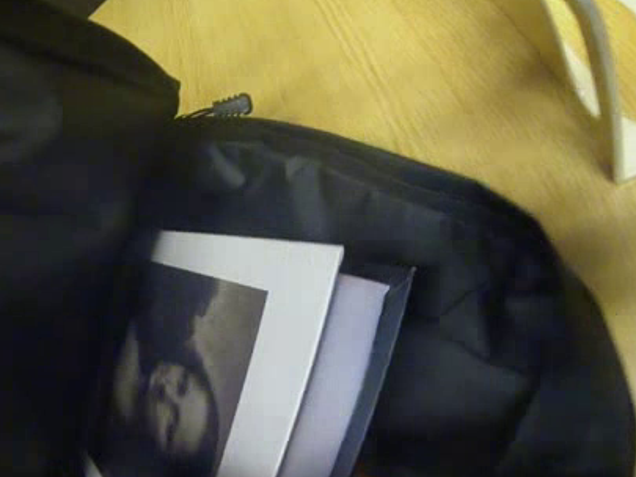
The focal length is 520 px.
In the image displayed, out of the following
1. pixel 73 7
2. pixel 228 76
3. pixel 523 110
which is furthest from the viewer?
pixel 73 7

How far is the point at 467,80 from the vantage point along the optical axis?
0.237 metres

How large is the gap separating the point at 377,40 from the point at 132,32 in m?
0.324

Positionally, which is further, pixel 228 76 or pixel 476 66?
pixel 228 76

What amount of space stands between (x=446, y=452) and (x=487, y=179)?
13.2 cm

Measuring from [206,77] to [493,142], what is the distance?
0.238 meters

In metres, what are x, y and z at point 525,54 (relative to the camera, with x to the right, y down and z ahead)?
(0.109, -0.105, 0.221)

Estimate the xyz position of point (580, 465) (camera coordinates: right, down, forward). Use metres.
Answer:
(0.102, 0.086, 0.148)

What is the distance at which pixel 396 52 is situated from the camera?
26.8 cm

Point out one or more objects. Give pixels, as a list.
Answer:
- book (228, 427)

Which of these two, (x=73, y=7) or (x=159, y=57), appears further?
(x=73, y=7)

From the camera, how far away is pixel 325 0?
1.031ft

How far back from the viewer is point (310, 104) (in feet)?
0.975

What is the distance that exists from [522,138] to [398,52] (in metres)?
0.097

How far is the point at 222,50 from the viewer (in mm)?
366

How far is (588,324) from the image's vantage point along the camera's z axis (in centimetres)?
17.0

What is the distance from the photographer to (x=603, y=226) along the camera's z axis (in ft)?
0.600

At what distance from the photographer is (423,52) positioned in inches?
10.14
